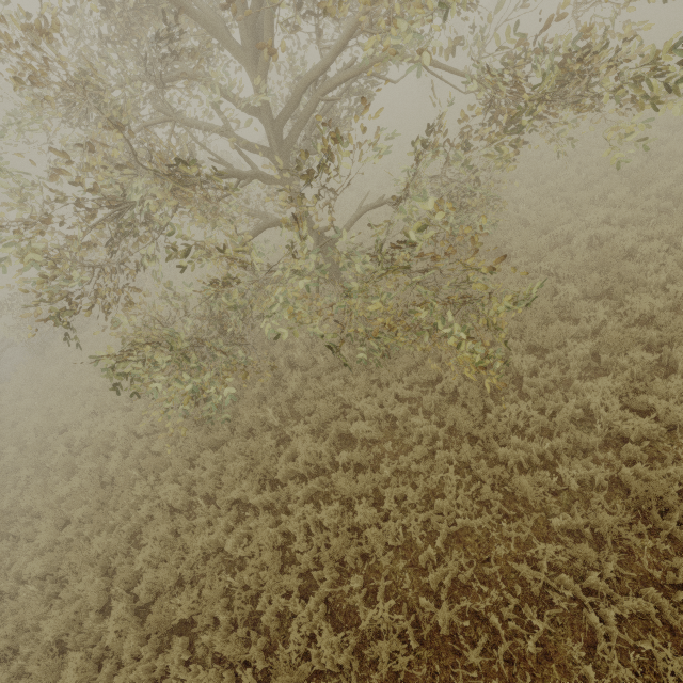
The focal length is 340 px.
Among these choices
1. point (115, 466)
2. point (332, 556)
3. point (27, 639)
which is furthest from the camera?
point (115, 466)

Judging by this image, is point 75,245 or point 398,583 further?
point 398,583

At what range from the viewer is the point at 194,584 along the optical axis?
6.62 m

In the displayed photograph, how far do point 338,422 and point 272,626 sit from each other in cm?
365

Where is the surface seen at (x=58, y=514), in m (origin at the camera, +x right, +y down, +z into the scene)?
(-7.09, 4.34, 8.55)

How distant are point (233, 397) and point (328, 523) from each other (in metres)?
3.10

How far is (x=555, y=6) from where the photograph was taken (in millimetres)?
32438

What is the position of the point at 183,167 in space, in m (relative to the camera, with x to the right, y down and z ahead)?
(-1.99, -2.19, 4.29)

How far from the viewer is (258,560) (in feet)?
20.0

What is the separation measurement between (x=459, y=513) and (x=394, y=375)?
348cm

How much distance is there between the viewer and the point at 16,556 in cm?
834

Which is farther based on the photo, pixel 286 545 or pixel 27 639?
pixel 27 639

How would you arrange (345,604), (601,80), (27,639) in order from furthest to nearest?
(27,639)
(345,604)
(601,80)

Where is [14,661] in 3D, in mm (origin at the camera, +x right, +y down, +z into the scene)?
(-6394, 6248, 6676)

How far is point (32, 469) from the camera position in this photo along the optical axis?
1021cm

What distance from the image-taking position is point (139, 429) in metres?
10.2

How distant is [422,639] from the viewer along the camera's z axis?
16.4 ft

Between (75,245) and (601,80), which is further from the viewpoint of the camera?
(75,245)

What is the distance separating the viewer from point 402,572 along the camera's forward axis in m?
5.64

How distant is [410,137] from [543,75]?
61.8 feet

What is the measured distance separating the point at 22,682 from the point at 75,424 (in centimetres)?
732

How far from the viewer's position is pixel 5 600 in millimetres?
7891

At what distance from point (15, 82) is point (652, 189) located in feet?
44.9
